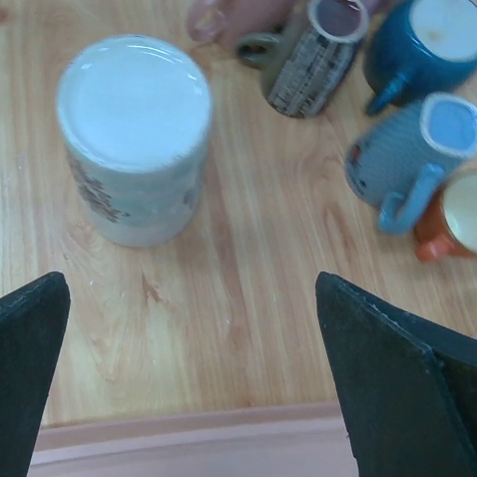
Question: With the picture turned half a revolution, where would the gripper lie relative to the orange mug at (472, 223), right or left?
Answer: Right

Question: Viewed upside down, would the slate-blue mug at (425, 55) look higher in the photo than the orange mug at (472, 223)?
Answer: No

